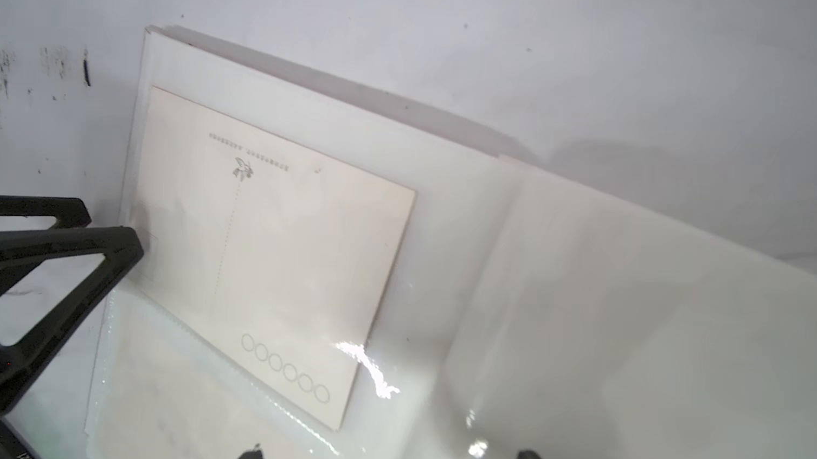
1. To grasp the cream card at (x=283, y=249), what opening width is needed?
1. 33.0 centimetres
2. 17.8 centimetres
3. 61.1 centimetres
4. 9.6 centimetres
4.
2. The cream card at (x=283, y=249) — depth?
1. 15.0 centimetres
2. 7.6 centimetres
1.
